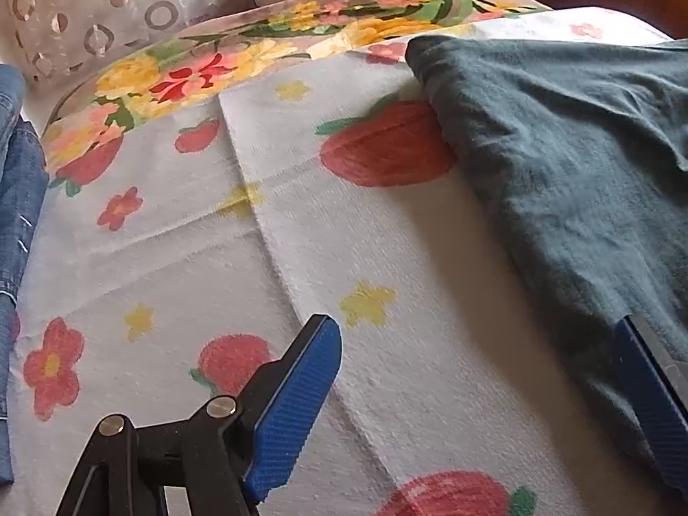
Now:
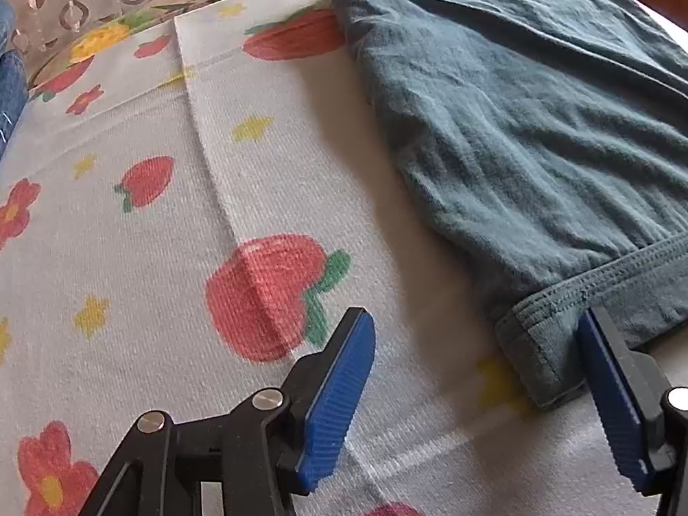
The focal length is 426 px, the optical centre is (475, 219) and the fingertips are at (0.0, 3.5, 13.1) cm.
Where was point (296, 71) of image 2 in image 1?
[404, 209]
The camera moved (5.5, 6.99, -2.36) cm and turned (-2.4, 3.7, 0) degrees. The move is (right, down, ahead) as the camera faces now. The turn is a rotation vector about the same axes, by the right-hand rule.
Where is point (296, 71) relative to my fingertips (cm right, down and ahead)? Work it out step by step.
Match in image 1: (404, 209)
Lens distortion: too large to triangulate
Depth by eye ≈ 21.2 cm
Right of the camera ≈ -9.9 cm
Down from the camera ≈ -8.2 cm
Offset = (right, down, depth) − fingertips = (-9.9, -8.2, 21.2) − (0.0, 3.5, 13.1) = (-9.9, -11.7, 8.1) cm
Is that point where the fingertips would close? no
